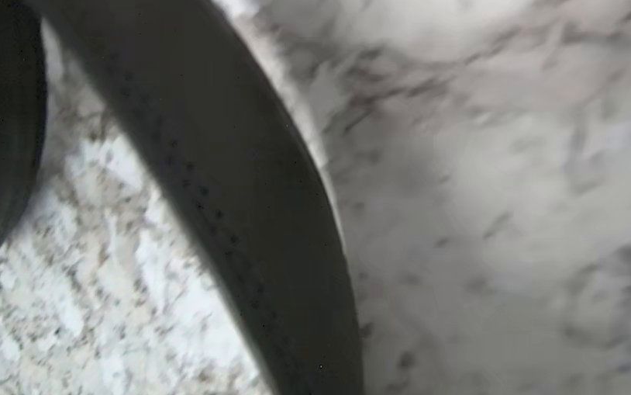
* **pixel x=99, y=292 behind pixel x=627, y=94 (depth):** 7.3 cm
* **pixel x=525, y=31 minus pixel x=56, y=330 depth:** -8.1 cm
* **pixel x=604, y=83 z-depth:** 7.1 cm
